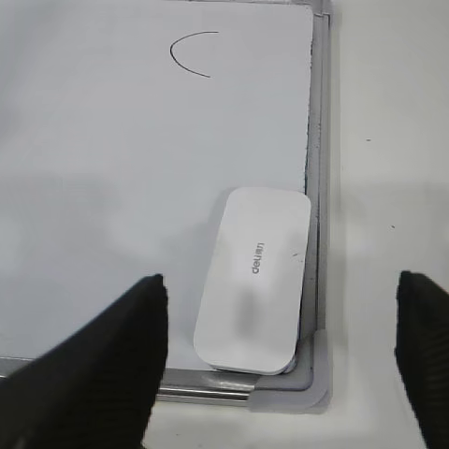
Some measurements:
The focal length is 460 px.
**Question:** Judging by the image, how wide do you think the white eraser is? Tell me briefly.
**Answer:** Width-wise, the white eraser comes in at 6.4 centimeters.

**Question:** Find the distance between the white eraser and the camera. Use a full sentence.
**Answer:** Judging by eye, the white eraser is 30.7 centimeters from the camera.

